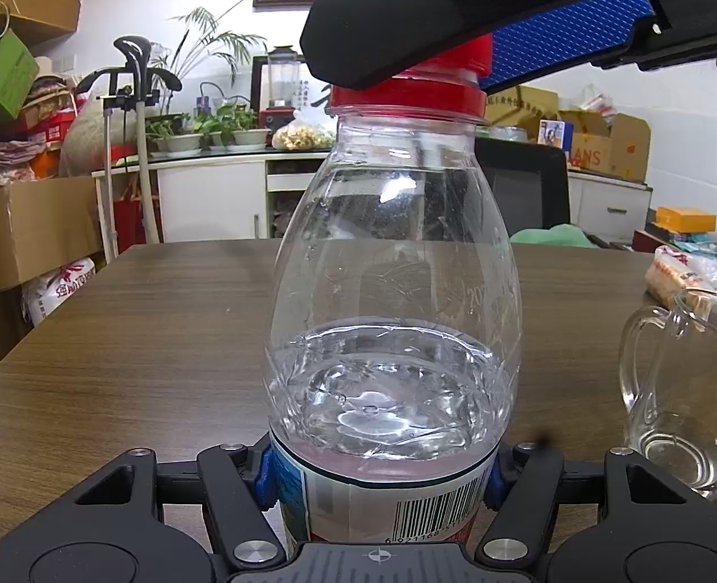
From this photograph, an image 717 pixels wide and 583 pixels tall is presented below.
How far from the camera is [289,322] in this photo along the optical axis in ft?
0.276

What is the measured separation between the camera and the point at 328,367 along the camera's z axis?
82mm

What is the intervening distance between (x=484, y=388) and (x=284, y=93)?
1.812 m

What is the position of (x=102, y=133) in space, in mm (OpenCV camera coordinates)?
(-1010, -640, 1361)

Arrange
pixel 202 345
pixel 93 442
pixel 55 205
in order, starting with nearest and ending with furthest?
1. pixel 93 442
2. pixel 202 345
3. pixel 55 205

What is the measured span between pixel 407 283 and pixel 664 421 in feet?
0.546

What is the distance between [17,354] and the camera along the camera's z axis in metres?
0.257

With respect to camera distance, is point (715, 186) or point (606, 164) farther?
point (606, 164)

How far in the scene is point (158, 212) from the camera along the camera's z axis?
139.5 centimetres

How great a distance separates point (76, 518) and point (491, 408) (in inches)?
3.55

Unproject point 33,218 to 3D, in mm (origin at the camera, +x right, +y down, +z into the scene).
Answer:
(-1027, -252, 1027)

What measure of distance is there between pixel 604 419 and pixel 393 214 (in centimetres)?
22.1

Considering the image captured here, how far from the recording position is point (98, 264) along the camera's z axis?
1.436 meters

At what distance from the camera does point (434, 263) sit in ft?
0.244

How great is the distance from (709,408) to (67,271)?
1.631 metres

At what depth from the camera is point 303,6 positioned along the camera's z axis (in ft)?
5.399

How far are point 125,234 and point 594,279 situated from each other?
1.533m

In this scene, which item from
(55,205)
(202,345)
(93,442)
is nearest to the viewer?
(93,442)

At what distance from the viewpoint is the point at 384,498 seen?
0.281ft

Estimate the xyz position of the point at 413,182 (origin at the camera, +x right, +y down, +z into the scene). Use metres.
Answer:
(0.009, -0.019, 0.071)

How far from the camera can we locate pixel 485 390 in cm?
8.3

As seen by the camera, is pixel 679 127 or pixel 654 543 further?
pixel 679 127

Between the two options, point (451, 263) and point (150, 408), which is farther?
point (150, 408)
